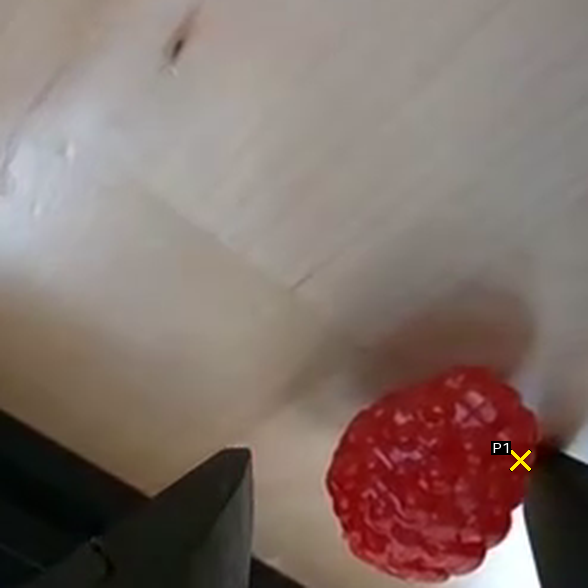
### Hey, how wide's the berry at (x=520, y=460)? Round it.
Approximately 0.02 meters

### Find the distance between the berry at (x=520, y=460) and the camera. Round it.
Approximately 0.09 meters

